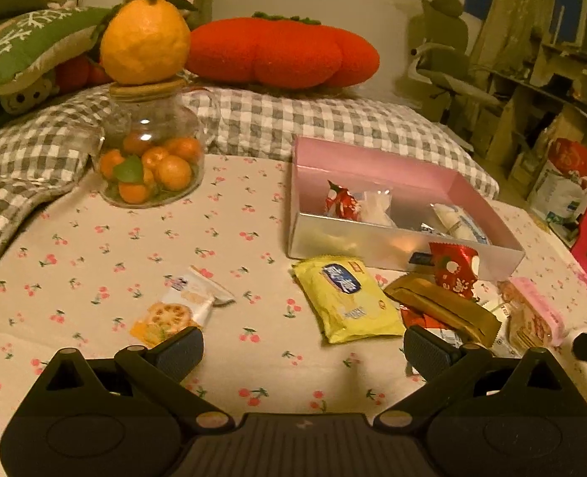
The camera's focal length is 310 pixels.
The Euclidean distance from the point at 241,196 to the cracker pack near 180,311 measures 17.8 centimeters.
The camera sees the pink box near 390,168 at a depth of 42.5 centimeters.
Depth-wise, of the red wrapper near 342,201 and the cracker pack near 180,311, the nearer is the cracker pack.
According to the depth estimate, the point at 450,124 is 200.1 centimeters from the camera.
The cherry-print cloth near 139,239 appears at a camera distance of 26.5 centimeters.
